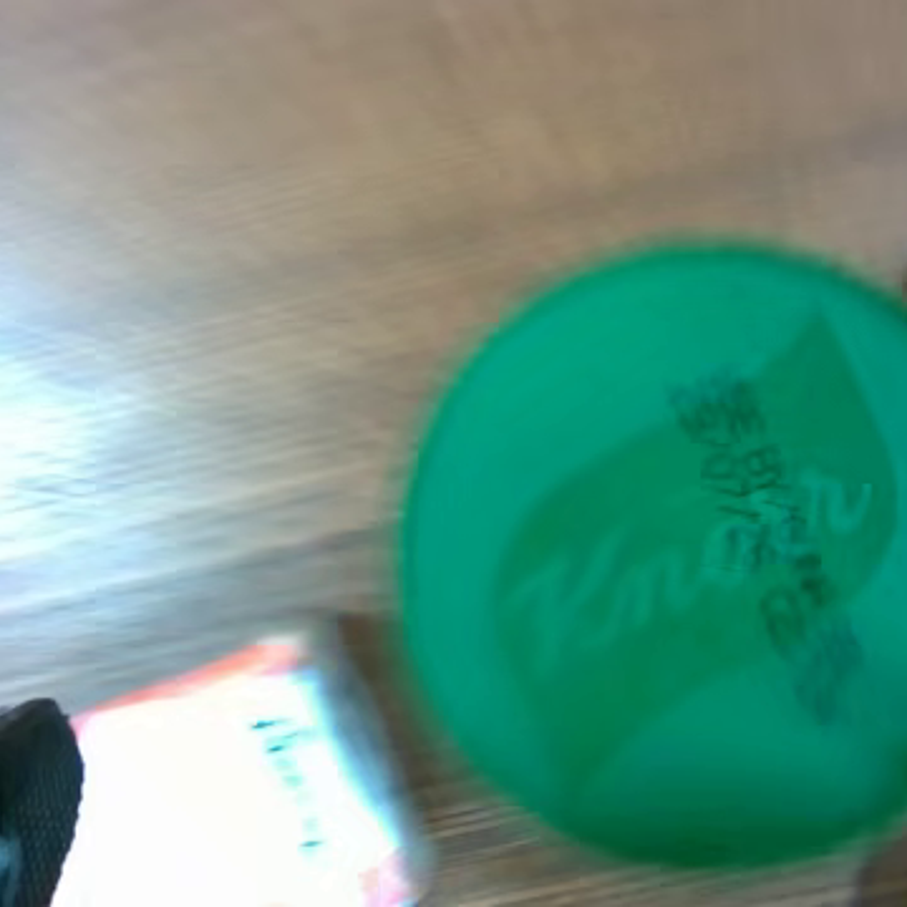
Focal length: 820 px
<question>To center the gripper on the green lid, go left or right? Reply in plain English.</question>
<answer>I'm going with right.</answer>
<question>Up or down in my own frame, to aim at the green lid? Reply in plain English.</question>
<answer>I'd say up.</answer>
